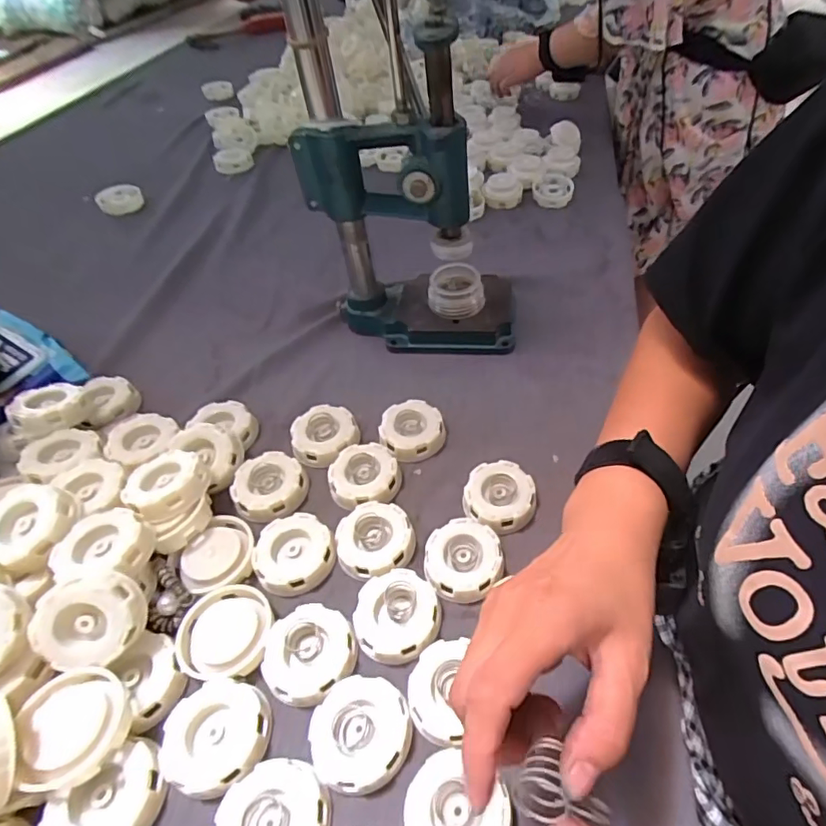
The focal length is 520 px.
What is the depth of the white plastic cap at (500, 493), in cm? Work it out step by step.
Endpoints: (501, 460), (501, 535)
Real span ≈ 6.6 cm
Span in the image = 535 - 460 = 75 px
Distance from the camera = focal length × real span / span in the image = 520 × 6.6 / 75 = 45.8 cm
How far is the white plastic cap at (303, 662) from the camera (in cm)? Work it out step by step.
Endpoints: (310, 603), (310, 707)
Real span ≈ 7.3 cm
Span in the image = 707 - 603 = 104 px
Distance from the camera = focal length × real span / span in the image = 520 × 7.3 / 104 = 36.5 cm
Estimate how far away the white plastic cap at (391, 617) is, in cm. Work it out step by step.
Endpoints: (397, 569), (397, 666)
Real span ≈ 7.2 cm
Span in the image = 666 - 569 = 97 px
Distance from the camera = focal length × real span / span in the image = 520 × 7.2 / 97 = 38.6 cm
